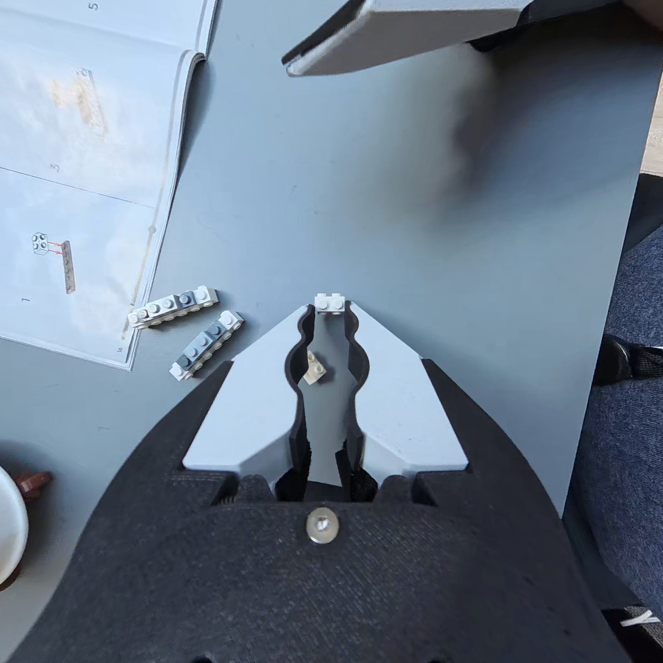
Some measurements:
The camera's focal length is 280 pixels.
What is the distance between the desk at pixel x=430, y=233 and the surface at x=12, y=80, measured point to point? 0.256 meters
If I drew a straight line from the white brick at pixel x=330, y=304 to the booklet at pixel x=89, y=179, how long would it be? 0.165 meters
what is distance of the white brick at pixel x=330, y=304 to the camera 0.149 meters
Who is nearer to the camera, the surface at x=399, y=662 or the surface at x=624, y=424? the surface at x=399, y=662
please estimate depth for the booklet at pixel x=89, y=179 0.168 meters
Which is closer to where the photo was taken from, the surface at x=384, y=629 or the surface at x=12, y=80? the surface at x=384, y=629
